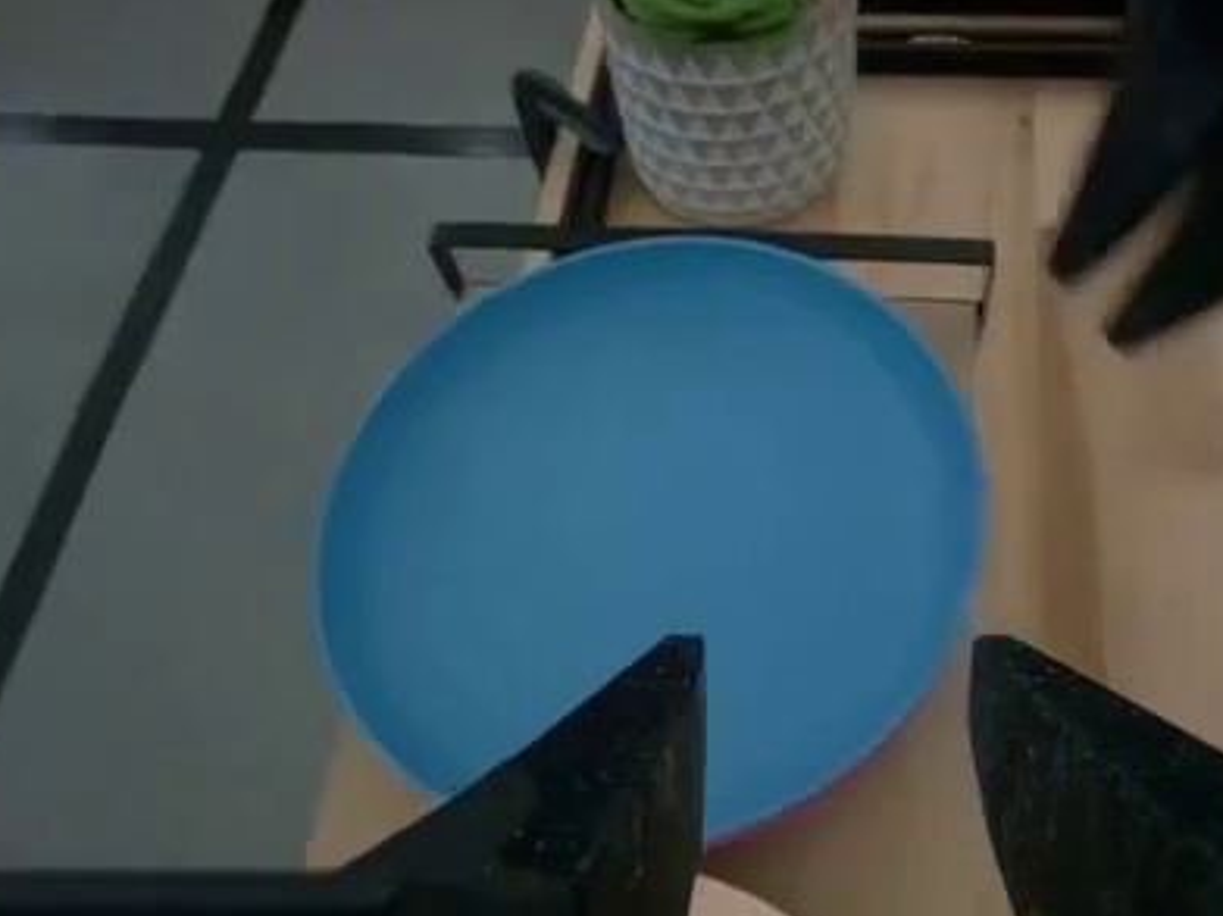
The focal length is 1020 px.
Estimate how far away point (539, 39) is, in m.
1.787
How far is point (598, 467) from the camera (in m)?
0.322
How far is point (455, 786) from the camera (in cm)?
25.7
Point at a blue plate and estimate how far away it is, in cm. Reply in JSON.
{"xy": [649, 536], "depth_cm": 31.5}
